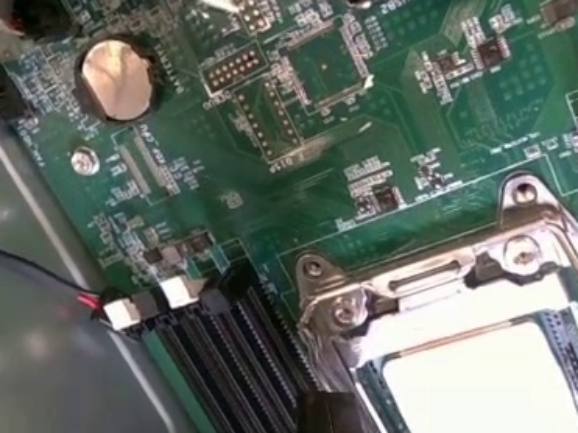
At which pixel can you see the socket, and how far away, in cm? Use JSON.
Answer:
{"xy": [320, 315], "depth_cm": 16.8}

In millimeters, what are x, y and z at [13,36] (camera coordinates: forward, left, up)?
(165, 74, 48)

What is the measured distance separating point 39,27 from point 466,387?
5.49 inches

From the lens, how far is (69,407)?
0.161m

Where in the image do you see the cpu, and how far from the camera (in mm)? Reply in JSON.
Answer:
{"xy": [493, 391], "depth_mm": 157}

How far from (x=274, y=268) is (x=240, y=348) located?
0.027 m

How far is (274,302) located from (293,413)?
3.5 centimetres

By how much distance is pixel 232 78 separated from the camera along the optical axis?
0.154m

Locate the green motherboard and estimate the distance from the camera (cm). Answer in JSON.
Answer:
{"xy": [405, 98], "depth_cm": 14.5}

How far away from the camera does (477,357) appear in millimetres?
154

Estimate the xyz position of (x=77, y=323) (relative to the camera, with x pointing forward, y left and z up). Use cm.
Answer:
(17.5, 6.1, -3.1)

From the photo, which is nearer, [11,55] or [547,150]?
[547,150]

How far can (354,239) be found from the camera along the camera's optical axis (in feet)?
0.527

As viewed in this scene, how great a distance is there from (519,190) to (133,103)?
9.8 cm

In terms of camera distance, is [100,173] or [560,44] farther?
[100,173]

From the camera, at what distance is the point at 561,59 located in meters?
0.133

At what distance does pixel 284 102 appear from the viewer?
0.502 ft

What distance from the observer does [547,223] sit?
14.2cm

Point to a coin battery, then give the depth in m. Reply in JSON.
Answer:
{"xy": [119, 77], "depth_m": 0.156}

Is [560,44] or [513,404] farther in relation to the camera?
[513,404]

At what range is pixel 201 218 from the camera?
6.73 inches
